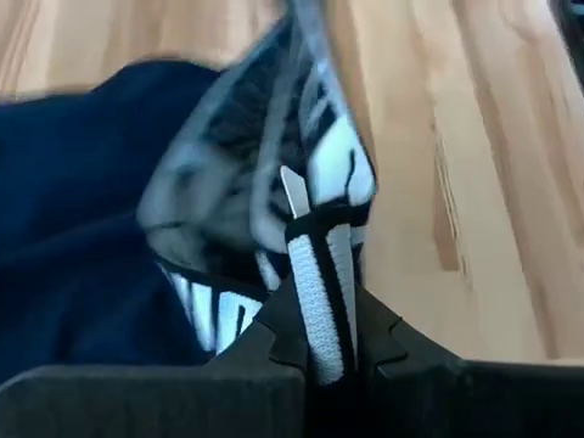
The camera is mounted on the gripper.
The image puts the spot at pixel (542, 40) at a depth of 0.331 m.
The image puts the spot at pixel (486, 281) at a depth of 0.251 m.
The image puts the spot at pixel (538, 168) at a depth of 0.287 m.
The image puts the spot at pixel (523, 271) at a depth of 0.257 m.
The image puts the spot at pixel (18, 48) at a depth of 0.256 m.
